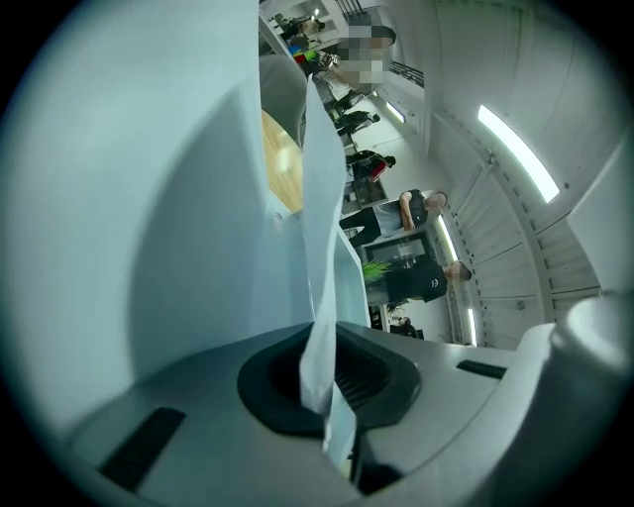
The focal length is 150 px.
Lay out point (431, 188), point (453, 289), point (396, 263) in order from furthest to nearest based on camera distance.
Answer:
point (396, 263) → point (453, 289) → point (431, 188)

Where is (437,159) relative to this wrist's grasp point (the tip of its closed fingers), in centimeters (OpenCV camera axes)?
(278.2, -219.3, 253.4)

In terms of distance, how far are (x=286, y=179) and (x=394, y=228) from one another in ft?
5.530

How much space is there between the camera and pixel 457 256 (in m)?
2.519

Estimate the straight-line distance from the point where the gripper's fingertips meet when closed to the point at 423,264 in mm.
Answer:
1655

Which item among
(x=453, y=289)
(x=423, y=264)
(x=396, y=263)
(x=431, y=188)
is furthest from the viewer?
(x=396, y=263)

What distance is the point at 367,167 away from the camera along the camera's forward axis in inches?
93.64

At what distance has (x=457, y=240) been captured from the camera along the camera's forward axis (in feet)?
9.038

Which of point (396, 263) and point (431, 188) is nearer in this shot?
point (431, 188)

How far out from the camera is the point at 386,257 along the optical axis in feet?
16.225

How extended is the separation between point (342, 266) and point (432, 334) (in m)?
5.368

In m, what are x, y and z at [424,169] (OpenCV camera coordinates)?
(2.394, -1.834, 2.729)

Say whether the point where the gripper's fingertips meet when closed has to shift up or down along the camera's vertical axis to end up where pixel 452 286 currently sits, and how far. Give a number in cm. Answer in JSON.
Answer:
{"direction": "down", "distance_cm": 99.0}

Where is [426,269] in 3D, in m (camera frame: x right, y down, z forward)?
(1.091, 0.196, 1.319)

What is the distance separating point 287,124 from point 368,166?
226.0 centimetres

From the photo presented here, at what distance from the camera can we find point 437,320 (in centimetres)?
363.8

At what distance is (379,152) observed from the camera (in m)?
3.255

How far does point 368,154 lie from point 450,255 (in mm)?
3521

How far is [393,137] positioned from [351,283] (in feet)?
15.276

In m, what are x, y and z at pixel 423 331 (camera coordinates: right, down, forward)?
(3.228, 2.494, 3.727)

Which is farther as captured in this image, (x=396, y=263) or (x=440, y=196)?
(x=396, y=263)

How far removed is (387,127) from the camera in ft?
10.891

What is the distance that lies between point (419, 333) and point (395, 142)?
5459 mm

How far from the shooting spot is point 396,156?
10.032 ft

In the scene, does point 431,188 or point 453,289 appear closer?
point 431,188

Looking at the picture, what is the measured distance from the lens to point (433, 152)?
100.30 inches
